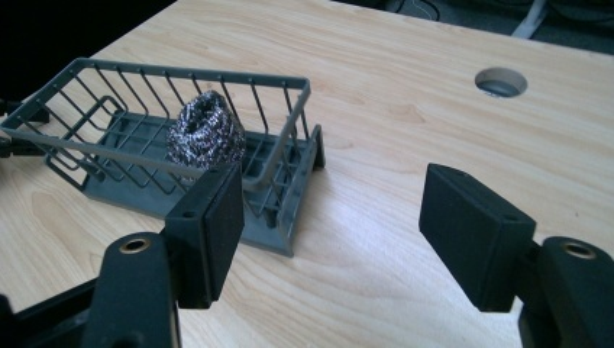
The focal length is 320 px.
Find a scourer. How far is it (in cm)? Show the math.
Pixel: (206, 131)
Edges: (168, 130), (244, 130)
Apparent size = 244 - 168 = 76 px
Physical size: about 5.2 cm
Distance from the camera = focal length * physical size / apparent size = 320 * 5.2 / 76 = 21.9 cm
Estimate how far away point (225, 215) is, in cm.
8.4
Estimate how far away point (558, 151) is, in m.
0.270
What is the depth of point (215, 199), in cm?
8.0
